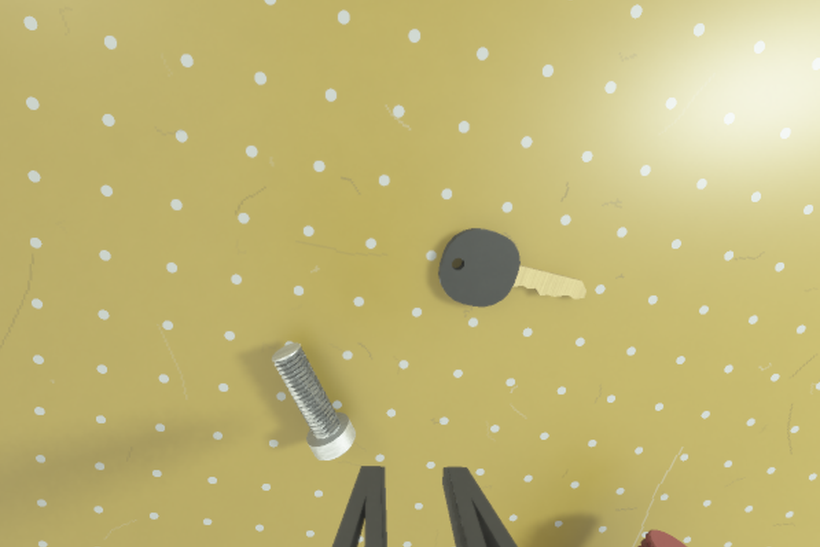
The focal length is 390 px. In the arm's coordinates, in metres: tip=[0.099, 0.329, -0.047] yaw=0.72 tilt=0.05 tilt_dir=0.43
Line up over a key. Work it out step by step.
Key: pixel (495, 271)
Spot straight below the gripper: (394, 369)
Gap right in the picture ~ 0.031 m
Gap up in the picture ~ 0.037 m
Picture right, in the arm's axes = (cos(yaw), sin(yaw)) = (cos(0.72), sin(0.72)) = (0.752, 0.659)
Picture up, in the arm's axes = (-sin(yaw), cos(yaw)) = (-0.659, 0.752)
Move = gap right * picture right + gap up * picture up = 0.031 * (0.752, 0.659) + 0.037 * (-0.659, 0.752) = (-0.001, 0.048) m
New position = tip + move = (0.099, 0.329) + (-0.001, 0.048) = (0.098, 0.377) m
Distance to move = sqrt((-0.001)**2 + 0.048**2) = 0.048 m
Lined up before moving (within 0.02 m)? 0.048 >= 0.02, so no
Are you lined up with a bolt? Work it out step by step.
Bolt: pixel (313, 404)
Spot straight below the gripper: (394, 369)
Gap right in the picture ~ -0.027 m
Gap up in the picture ~ -0.006 m
Picture right, in the arm's axes = (cos(yaw), sin(yaw)) = (cos(0.72), sin(0.72)) = (0.752, 0.659)
Picture up, in the arm's axes = (-sin(yaw), cos(yaw)) = (-0.659, 0.752)
Move = gap right * picture right + gap up * picture up = -0.027 * (0.752, 0.659) + (-0.006) * (-0.659, 0.752) = (-0.016, -0.022) m
New position = tip + move = (0.099, 0.329) + (-0.016, -0.022) = (0.083, 0.307) m
Distance to move = sqrt((-0.016)**2 + (-0.022)**2) = 0.027 m
Lined up (within 0.02 m)? 0.027 >= 0.02, so no
